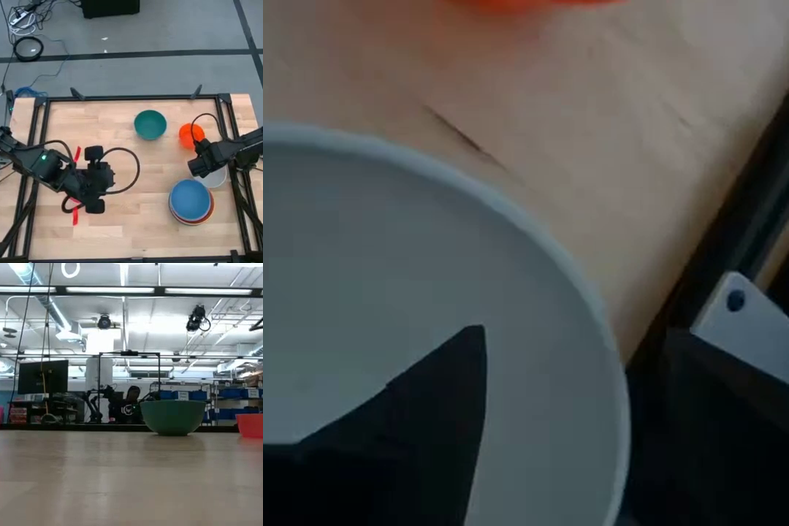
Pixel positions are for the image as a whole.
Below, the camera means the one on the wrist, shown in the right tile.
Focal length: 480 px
How far apart sideways are the gripper tips and the white bowl near (279, 294), and in what direction? left by 89 mm
how far do I still have to push forward to be even with the white bowl near (279, 294) around 39 mm
